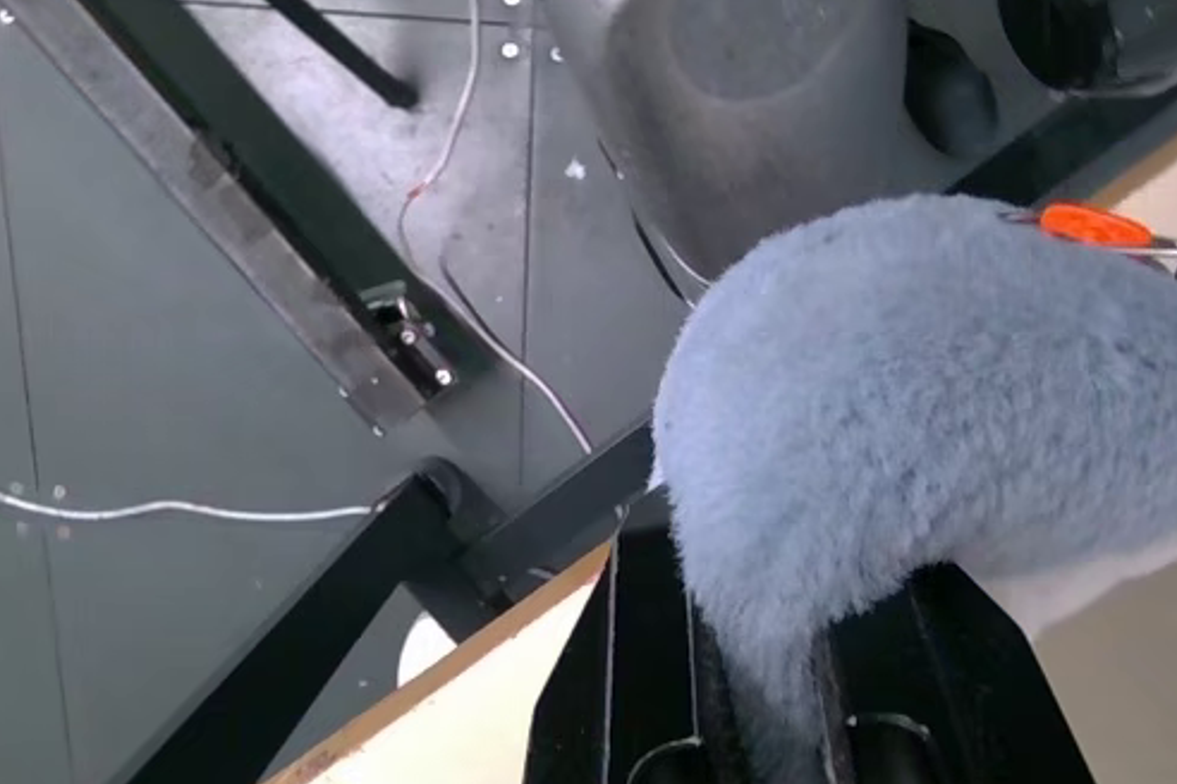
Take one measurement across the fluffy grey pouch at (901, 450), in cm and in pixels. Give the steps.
Actual size ≈ 4.8 cm
Edge pixels: (695, 597), (1155, 270)
Size in the image = √((1155 - 695)² + (597 - 270)²) = 564 px
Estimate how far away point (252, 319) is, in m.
0.870
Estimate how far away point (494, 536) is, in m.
0.904
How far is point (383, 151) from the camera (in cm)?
85.3
